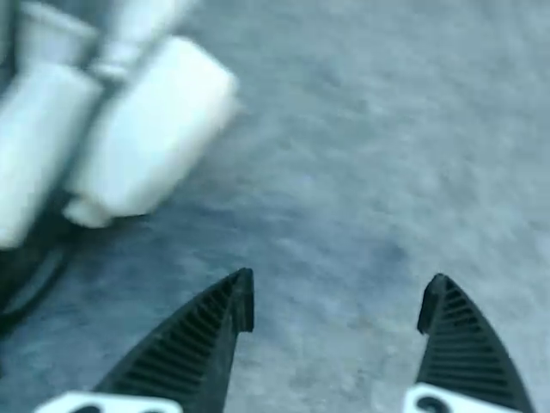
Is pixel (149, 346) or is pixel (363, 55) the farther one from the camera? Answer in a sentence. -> Depth comparison of pixel (149, 346) and pixel (363, 55): the farther is pixel (363, 55).
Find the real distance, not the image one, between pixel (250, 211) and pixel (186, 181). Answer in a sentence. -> The distance of pixel (250, 211) from pixel (186, 181) is about 23 millimeters.
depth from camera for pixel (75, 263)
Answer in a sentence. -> Measured from the camera, pixel (75, 263) is 124 millimeters away.
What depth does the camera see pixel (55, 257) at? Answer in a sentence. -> The camera's distance to pixel (55, 257) comes out to 124 millimeters.
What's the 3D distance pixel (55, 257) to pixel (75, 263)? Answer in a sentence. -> Between pixel (55, 257) and pixel (75, 263), the distance is 6 millimeters.
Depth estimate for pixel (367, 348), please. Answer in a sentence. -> Pixel (367, 348) lies at roughly 128 millimeters from the camera.
